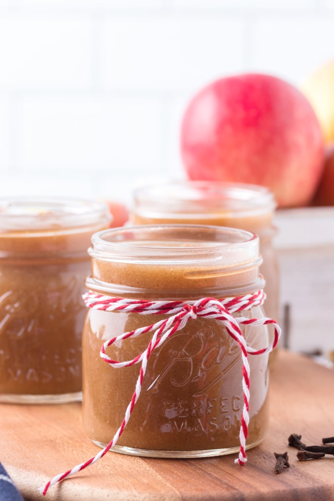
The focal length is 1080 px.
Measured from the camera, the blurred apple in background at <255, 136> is 60.3 centimeters away.
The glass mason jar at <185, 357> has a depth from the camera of 40.8 centimeters.
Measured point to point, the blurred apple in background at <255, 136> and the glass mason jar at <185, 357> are 22.5 centimeters apart.
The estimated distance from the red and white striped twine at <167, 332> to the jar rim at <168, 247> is 4.2 centimeters.
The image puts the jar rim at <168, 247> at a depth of 42.9 centimeters.
